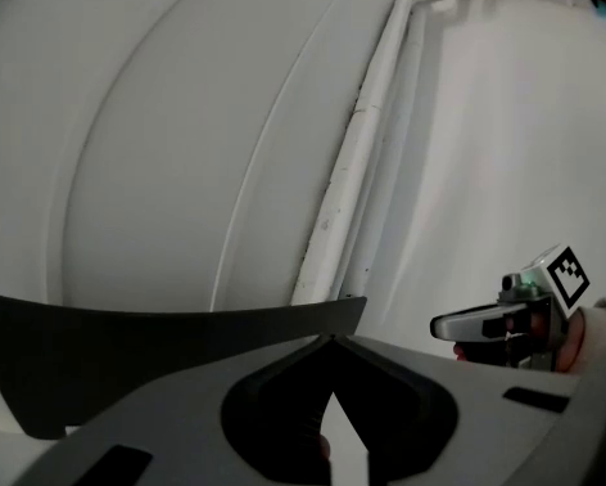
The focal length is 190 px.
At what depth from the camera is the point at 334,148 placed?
19.54 inches

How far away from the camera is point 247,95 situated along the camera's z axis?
0.993ft

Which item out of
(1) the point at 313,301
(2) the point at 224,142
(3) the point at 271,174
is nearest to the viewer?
(2) the point at 224,142

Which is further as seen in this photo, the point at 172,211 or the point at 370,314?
the point at 370,314

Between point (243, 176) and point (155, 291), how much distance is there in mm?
259

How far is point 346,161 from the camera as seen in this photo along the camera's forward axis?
1.602ft

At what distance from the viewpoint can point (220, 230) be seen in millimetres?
360

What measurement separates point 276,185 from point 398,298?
2.340 ft

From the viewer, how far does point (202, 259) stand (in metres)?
0.350

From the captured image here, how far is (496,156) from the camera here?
0.555 m

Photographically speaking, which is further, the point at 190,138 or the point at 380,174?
the point at 380,174

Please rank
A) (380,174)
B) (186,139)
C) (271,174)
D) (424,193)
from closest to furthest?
(186,139)
(271,174)
(380,174)
(424,193)

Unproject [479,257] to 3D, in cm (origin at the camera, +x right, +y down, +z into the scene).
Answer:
(70.0, 5.8, 58.7)

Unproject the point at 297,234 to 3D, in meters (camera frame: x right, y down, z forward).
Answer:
(-0.015, -0.022, 0.504)

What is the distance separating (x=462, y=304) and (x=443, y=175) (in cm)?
56.6

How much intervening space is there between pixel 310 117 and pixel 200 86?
24.7 cm

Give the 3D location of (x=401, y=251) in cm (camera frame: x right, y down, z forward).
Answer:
(43.9, 3.7, 79.8)

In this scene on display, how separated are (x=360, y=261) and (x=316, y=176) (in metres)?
0.314

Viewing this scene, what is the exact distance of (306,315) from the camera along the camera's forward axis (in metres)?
0.389

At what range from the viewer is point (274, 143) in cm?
37.7

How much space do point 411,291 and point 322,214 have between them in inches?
21.99

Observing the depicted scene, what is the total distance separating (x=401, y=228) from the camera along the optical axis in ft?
2.639

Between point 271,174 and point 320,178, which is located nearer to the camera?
point 271,174
